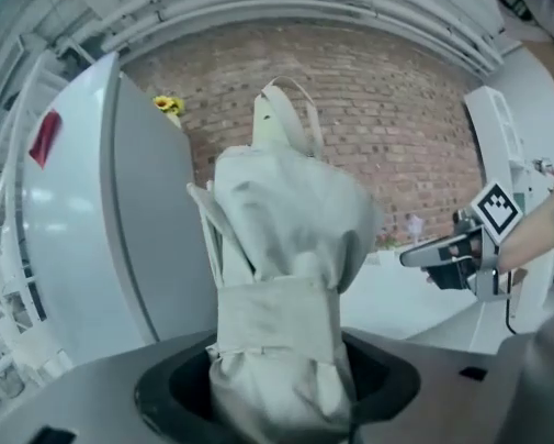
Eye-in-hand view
Operator: which is deeper the point at (257,233) or the point at (172,247)
Robot: the point at (172,247)
Operator: If I'm looking through this camera, how far away is the point at (165,171)? Say it as you would aloud.
Robot: fifty-two centimetres
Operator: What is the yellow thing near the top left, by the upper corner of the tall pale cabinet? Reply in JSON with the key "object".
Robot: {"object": "yellow flowers"}
Operator: The point at (171,221) is how far from the camera? Say it as you would aloud.
Robot: fifty-two centimetres
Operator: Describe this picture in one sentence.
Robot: A gripper holds a folded beige umbrella upright in a room with a brick wall, a pale fridge-like cabinet on the left, and a person's arm wearing a device with a black-and-white marker on the right.
Operator: How far off is the folded beige umbrella at pixel (285,246) from whoever took this picture? Say it as you would aloud.
Robot: eight centimetres
